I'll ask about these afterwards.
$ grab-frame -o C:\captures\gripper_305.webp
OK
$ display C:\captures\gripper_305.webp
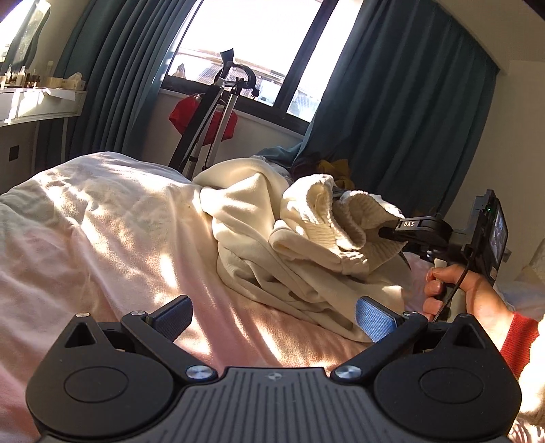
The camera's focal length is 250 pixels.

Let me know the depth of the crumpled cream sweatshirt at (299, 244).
0.31 m

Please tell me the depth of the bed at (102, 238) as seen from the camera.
0.24 m

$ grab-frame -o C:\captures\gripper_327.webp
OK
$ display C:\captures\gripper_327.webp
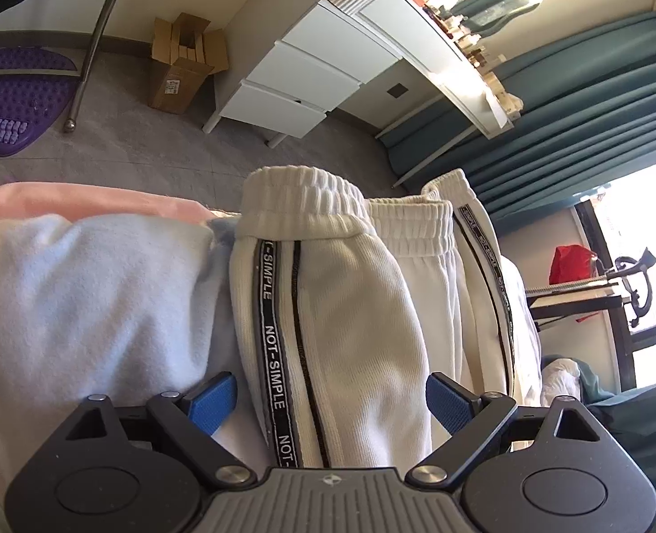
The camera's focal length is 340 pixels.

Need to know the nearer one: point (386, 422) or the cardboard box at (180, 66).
point (386, 422)

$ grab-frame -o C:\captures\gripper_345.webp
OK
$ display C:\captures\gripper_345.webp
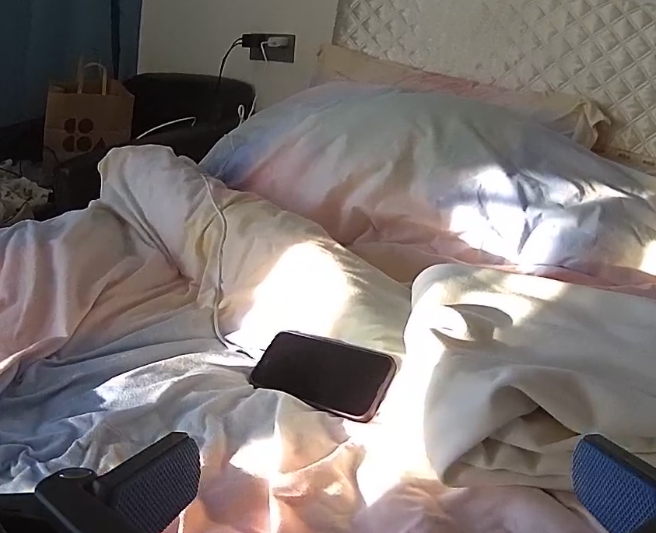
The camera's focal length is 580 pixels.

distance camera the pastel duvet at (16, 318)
0.64 m

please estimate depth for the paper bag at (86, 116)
1.69 m

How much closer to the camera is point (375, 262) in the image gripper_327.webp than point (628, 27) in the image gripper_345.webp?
0.87 m

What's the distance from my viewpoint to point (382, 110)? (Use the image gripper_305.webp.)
1.41 m

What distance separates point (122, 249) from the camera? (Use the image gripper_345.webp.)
0.85 m

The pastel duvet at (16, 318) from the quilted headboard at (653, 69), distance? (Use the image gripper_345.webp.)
1.23 m

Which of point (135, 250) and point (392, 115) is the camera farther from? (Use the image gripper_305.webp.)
point (392, 115)

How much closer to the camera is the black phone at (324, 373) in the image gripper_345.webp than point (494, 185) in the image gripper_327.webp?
0.95 m

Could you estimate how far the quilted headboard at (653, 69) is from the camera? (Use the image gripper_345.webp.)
1.04 m

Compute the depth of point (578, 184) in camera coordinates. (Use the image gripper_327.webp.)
1.21 m

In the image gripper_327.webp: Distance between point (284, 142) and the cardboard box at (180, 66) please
0.60 m

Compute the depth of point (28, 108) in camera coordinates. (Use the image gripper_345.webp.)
1.78 m

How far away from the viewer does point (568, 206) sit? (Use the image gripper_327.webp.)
1.31 m

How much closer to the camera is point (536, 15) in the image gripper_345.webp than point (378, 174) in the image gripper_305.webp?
0.45 m

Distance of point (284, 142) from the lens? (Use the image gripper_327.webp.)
1.35 m

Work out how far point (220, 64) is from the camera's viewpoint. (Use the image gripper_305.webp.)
1.34 m

